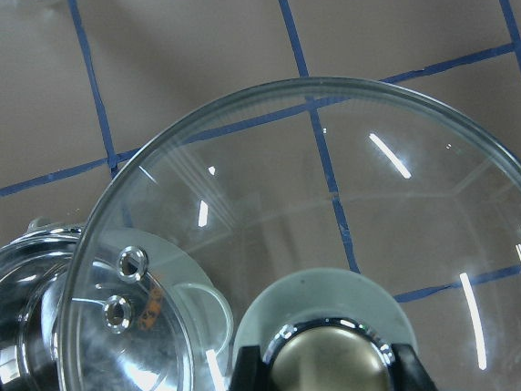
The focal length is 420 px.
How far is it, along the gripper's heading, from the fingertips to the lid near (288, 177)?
322 mm.

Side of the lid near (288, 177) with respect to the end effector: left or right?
Left.

